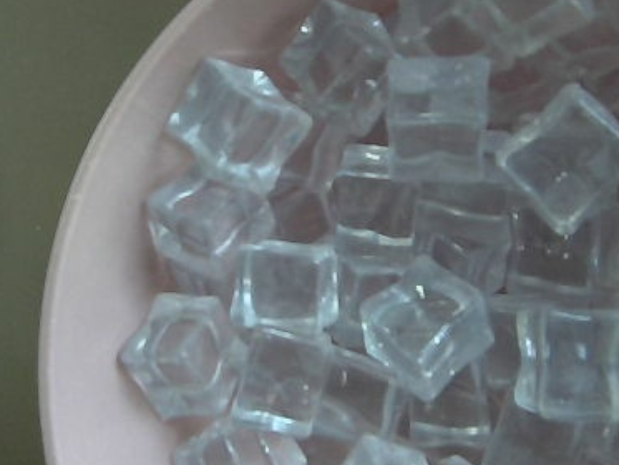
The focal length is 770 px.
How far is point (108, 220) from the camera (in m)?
0.18
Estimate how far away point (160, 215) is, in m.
0.20
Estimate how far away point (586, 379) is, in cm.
17.6
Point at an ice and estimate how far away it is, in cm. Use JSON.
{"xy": [236, 122], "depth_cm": 19.1}
